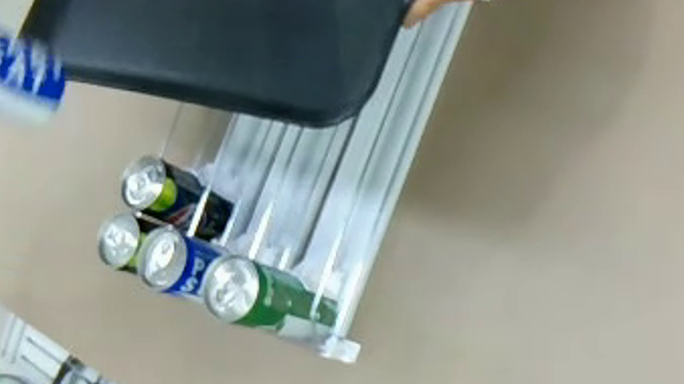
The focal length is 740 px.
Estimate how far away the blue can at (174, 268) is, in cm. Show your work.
Real size ≈ 4.5 cm
Opposite edges: (165, 291), (187, 239)
Apparent size = √((187 − 165)² + (291 − 239)²) = 56 px
Distance = focal length × real size / apparent size = 740 × 4.5 / 56 = 59.5 cm
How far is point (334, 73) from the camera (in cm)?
43.8
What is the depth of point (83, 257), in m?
0.80
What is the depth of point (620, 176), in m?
0.59
